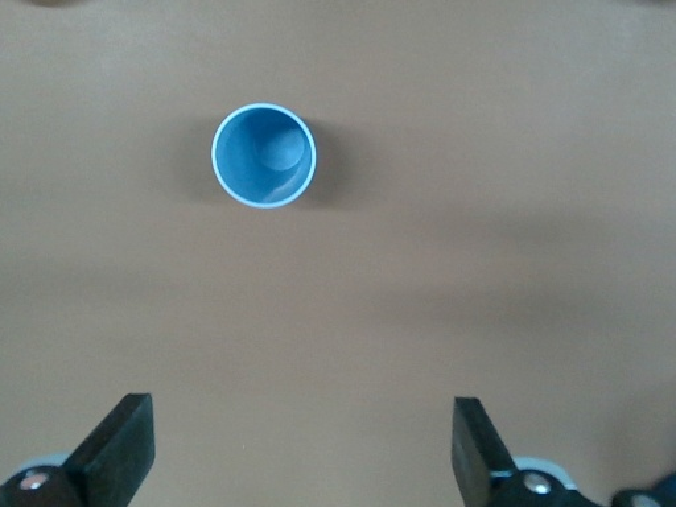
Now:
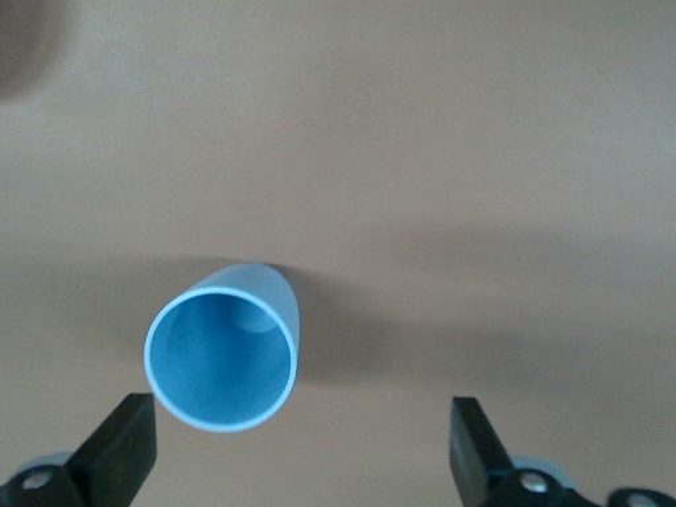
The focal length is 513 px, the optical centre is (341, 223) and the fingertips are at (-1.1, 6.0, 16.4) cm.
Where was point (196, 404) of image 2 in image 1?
[243, 193]
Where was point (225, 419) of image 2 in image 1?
[261, 200]
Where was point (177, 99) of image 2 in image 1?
out of view
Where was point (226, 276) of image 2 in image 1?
[263, 107]
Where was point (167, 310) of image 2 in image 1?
[227, 121]
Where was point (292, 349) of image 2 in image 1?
[313, 154]
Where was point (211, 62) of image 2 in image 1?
out of view
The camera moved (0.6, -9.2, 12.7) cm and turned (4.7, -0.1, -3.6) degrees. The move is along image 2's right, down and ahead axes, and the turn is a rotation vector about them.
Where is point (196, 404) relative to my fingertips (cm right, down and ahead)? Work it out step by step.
Same point in image 1: (243, 193)
Lens distortion: small
With the camera's turn undone = (243, 193) rotated by (-4.7, 0.1, 3.6) degrees = (245, 229)
Shift in y = 229 − 404 = -175 px
Pixels from centre = 229 − 223 = 6 px
Depth = (focal length × move down − pixels from centre × move ahead) ÷ shift = (513 × (-9.2) − 6 × 12.7) ÷ (-175) = (-4719.6 − 76.2) ÷ (-175) = -4795.8 ÷ (-175) = 27.4 cm
Right of the camera = (x − centre x) × depth ÷ focal length = (196 − 341) × 27.4 ÷ 513 = -7.7 cm
Down from the camera = (y − centre y) × depth ÷ focal length = (404 − 223) × 27.4 ÷ 513 = 9.7 cm
Offset = (right, down, depth) − fingertips = (-7.7, 9.7, 27.4) − (-1.1, 6.0, 16.4) = (-6.6, 3.7, 11.0) cm
Between the fingers? no
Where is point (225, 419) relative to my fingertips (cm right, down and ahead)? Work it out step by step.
Same point in image 1: (261, 200)
Lens distortion: small
With the camera's turn undone = (261, 200) rotated by (-4.7, 0.1, 3.6) degrees = (262, 237)
Shift in y = 237 − 419 = -182 px
Pixels from centre = 237 − 223 = 14 px
Depth = (focal length × move down − pixels from centre × move ahead) ÷ shift = (513 × (-9.2) − 14 × 12.7) ÷ (-182) = (-4719.6 − 177.8) ÷ (-182) = -4897.4 ÷ (-182) = 26.9 cm
Right of the camera = (x − centre x) × depth ÷ focal length = (225 − 341) × 26.9 ÷ 513 = -6.1 cm
Down from the camera = (y − centre y) × depth ÷ focal length = (419 − 223) × 26.9 ÷ 513 = 10.3 cm
Offset = (right, down, depth) − fingertips = (-6.1, 10.3, 26.9) − (-1.1, 6.0, 16.4) = (-5.0, 4.3, 10.5) cm
Between the fingers? no
